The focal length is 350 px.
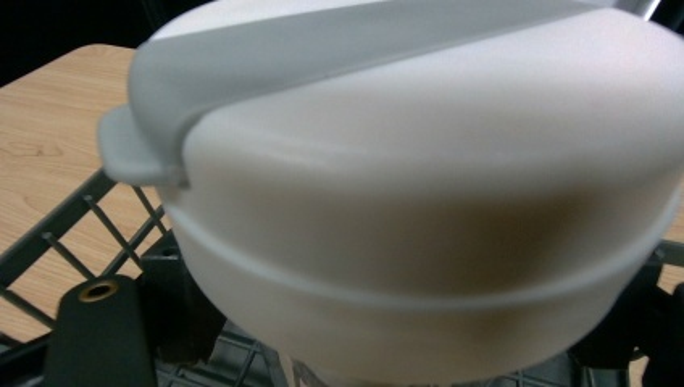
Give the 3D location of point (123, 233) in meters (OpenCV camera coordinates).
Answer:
(-0.158, 0.029, 0.253)

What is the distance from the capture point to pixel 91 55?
455 millimetres

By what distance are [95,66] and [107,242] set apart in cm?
29.9

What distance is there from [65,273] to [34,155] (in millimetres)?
152

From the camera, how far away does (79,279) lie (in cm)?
22.7

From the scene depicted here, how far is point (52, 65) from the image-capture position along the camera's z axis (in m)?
0.437

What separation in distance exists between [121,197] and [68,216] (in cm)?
16.0

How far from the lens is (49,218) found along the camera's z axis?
127 mm

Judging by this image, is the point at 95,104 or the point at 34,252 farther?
the point at 95,104

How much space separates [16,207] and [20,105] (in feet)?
0.561

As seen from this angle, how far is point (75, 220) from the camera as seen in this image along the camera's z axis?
0.135 m

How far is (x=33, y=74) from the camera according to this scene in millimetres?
418

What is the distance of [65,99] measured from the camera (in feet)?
1.249

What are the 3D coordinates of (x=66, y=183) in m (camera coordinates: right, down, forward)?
(-0.228, -0.008, 0.288)

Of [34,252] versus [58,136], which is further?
[58,136]

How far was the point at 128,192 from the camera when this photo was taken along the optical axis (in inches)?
11.02

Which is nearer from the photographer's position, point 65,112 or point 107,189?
point 107,189

